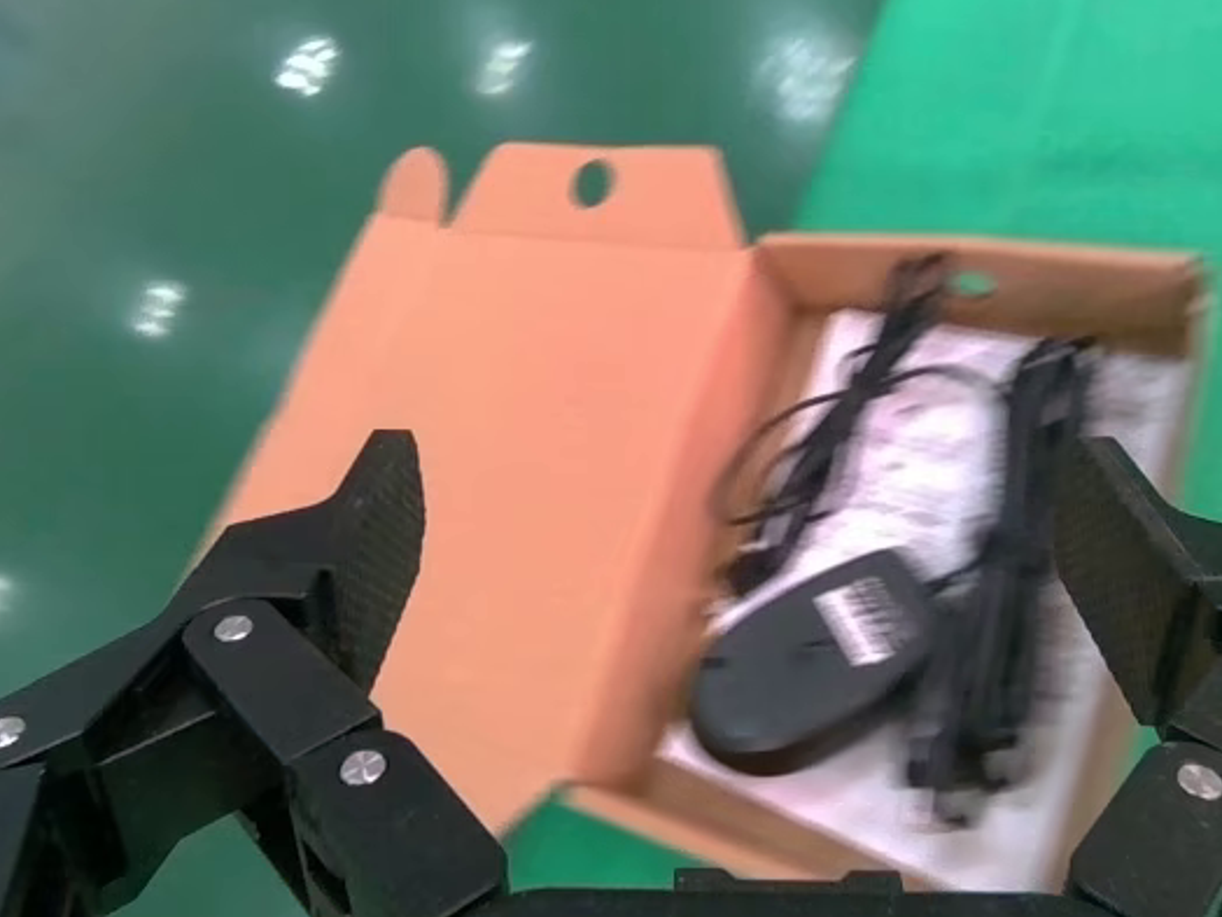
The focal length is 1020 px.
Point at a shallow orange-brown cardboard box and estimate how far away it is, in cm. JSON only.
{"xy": [581, 339], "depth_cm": 44.9}
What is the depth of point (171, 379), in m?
0.61
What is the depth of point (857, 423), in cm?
41.7
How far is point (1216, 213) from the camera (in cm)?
40.2
